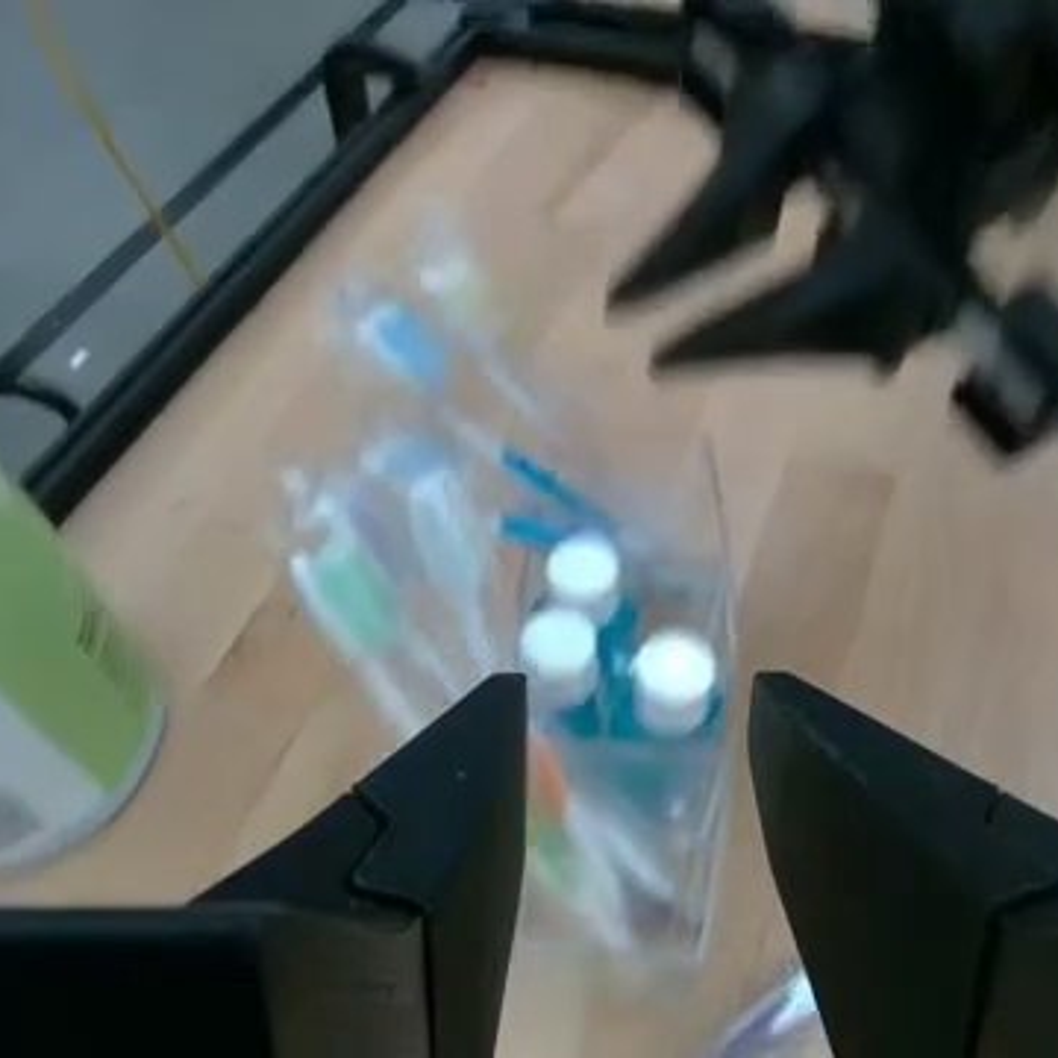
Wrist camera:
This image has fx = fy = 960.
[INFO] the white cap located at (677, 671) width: 0.9 inches.
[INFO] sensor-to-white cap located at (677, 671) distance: 10.5 inches.
